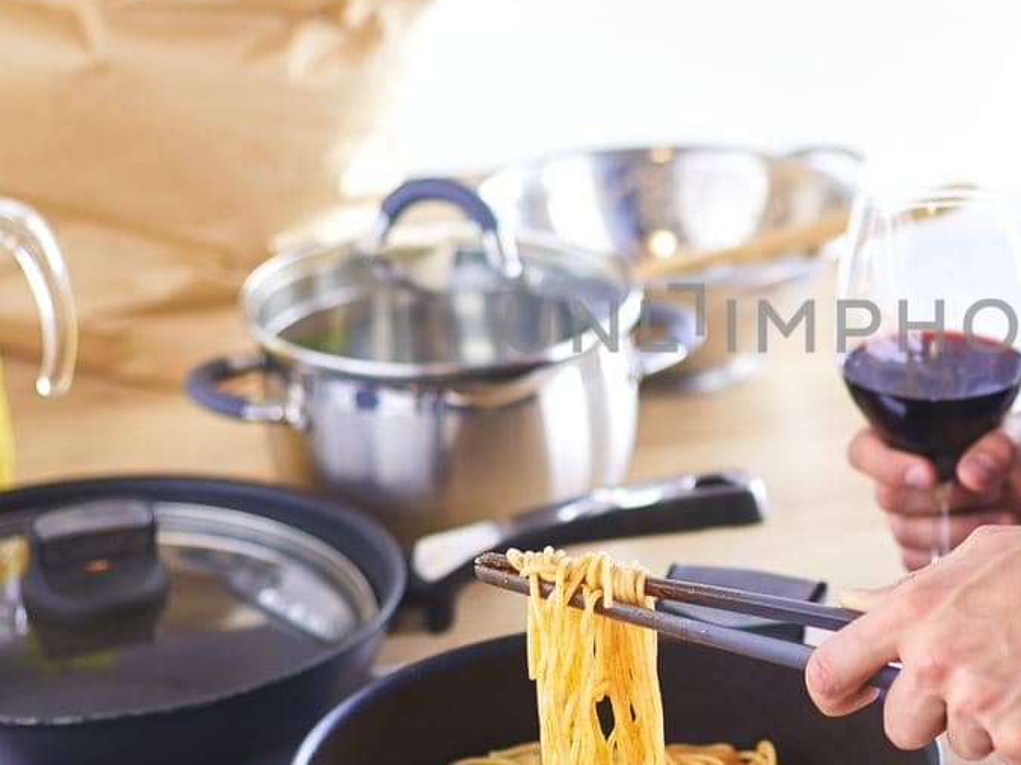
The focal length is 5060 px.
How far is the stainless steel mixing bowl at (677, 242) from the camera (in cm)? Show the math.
Endpoints: (482, 192), (858, 192)
Real size ~ 20.1 cm
Size in the image = 858 - 482 = 376 px
Distance = focal length * real size / size in the image = 5060 * 20.1 / 376 = 270.5 cm
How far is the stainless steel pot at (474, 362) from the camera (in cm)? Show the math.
Endpoints: (268, 259), (626, 478)
Real size ~ 19.4 cm
Size in the image = sqrt((626 - 268)**2 + (478 - 259)**2) = 420 px
Distance = focal length * real size / size in the image = 5060 * 19.4 / 420 = 233.7 cm
